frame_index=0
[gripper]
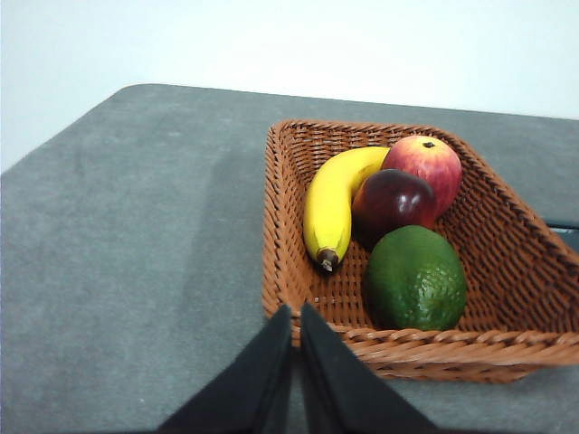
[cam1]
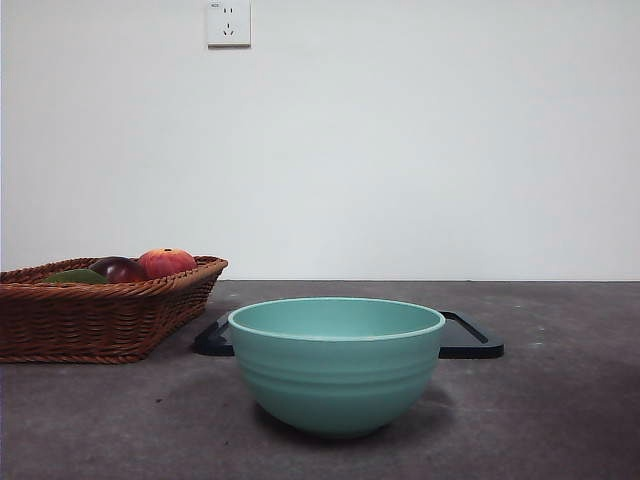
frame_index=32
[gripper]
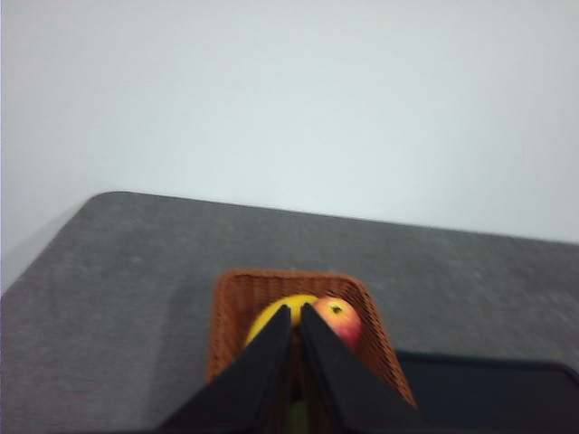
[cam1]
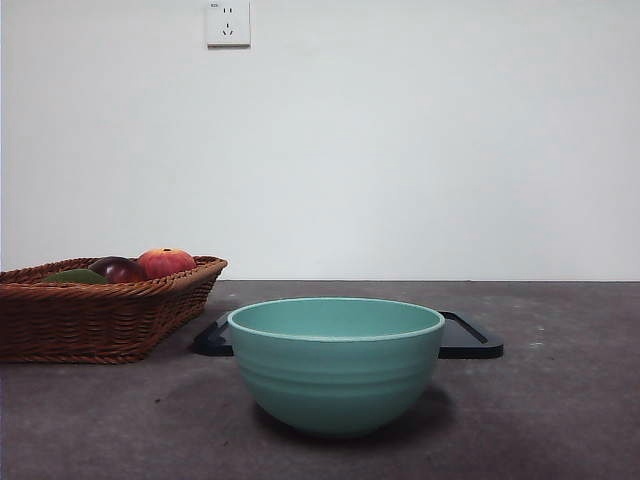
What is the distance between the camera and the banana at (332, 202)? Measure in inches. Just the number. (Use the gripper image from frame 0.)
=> 12.3
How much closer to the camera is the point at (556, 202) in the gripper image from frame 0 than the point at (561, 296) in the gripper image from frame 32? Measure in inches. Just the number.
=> 10.3
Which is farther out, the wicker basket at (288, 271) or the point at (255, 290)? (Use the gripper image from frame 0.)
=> point at (255, 290)
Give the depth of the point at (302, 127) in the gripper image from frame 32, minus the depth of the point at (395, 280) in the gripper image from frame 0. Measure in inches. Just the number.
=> 20.0
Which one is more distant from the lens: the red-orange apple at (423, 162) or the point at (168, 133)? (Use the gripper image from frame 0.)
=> point at (168, 133)
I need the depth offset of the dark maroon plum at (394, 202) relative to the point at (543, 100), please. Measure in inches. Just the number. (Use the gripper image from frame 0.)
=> -16.2
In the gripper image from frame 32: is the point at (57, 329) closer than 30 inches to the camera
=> Yes.
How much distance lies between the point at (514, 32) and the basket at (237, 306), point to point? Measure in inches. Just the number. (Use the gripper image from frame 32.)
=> 24.8
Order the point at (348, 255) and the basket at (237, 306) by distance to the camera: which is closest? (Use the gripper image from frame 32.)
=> basket at (237, 306)
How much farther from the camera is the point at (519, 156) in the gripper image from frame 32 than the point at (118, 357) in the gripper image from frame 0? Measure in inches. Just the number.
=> 21.8
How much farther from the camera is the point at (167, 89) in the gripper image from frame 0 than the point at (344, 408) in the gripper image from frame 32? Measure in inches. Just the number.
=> 24.4
